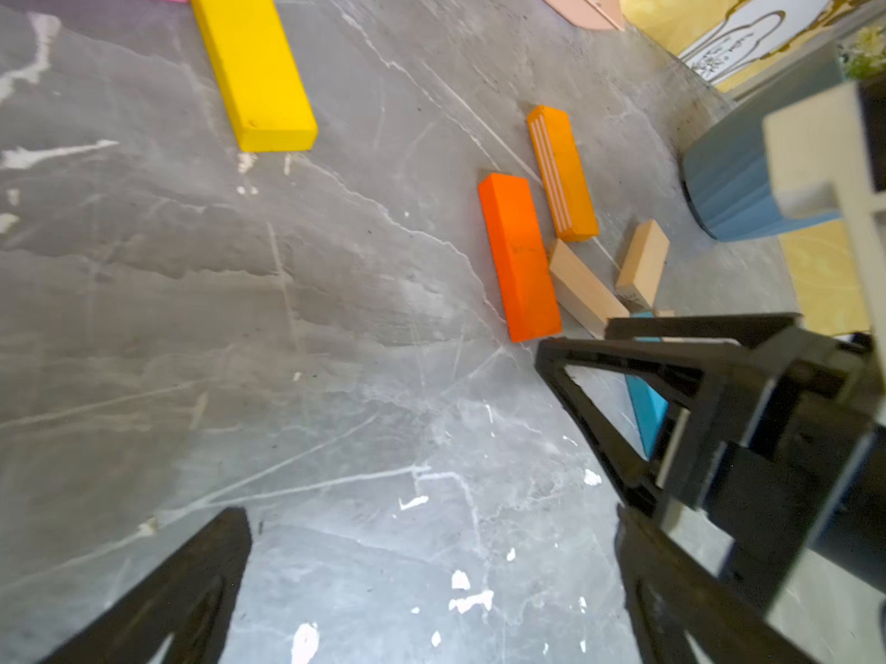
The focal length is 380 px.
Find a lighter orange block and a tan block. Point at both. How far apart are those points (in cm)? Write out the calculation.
Lighter orange block: pixel (551, 124), depth ≈ 25.6 cm
Tan block: pixel (644, 262), depth ≈ 27.8 cm
Difference across the image ≈ 11.4 cm
Depth difference = 27.8 - 25.6 = 2.2 cm
Total distance = √(difference across the image² + depth difference²) = √(11.4² + 2.2²) = 11.6 cm
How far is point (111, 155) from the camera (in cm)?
12.9
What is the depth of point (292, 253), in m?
0.152
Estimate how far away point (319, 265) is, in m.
0.157
